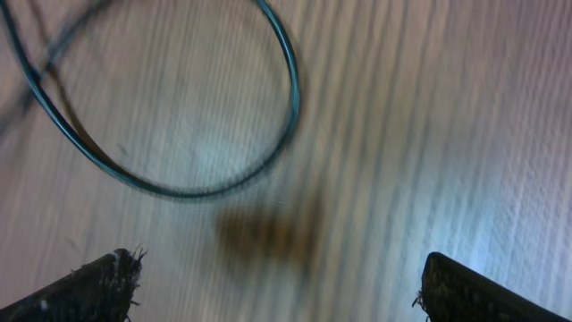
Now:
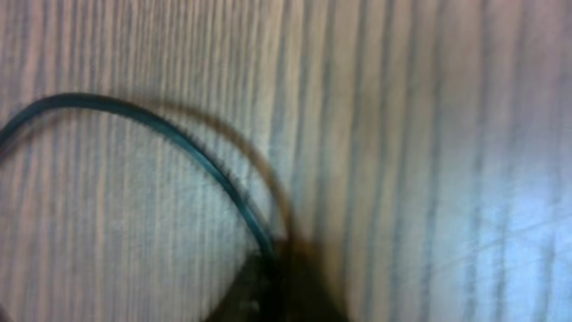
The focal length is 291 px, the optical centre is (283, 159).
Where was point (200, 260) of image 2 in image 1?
[237, 103]
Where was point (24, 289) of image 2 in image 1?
[101, 116]
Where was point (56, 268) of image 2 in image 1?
[128, 102]
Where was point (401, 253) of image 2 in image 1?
[368, 107]
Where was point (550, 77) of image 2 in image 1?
[463, 12]
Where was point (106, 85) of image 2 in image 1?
out of view
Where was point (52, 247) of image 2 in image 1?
[127, 87]
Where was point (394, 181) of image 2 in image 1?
[369, 62]
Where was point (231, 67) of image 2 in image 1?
out of view
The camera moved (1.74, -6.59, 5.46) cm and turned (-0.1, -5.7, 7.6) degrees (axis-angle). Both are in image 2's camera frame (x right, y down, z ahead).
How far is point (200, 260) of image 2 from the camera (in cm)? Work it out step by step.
Same point in image 1: (237, 103)
Lens distortion: small
With the camera's turn undone = (237, 103) rotated by (0.1, 5.7, -7.6) degrees = (259, 108)
Shift in y = 108 - 260 = -152 px
Pixels from centre = 108 - 159 = -51 px
Depth = (focal length · move down - pixels from centre · move ahead) / shift = (291 · (-6.59) - (-51) · 5.46) / (-152) = (-1917.69 - (-278.46)) / (-152) = -1639.23 / (-152) = 10.8 cm
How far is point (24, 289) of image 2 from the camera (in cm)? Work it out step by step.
Same point in image 1: (101, 116)
Lens distortion: small
With the camera's turn undone = (101, 116) rotated by (0.1, 5.7, -7.6) degrees = (135, 139)
Shift in y = 139 - 289 = -150 px
Pixels from centre = 139 - 159 = -20 px
Depth = (focal length · move down - pixels from centre · move ahead) / shift = (291 · (-6.59) - (-20) · 5.46) / (-150) = (-1917.69 - (-109.2)) / (-150) = -1808.49 / (-150) = 12.1 cm
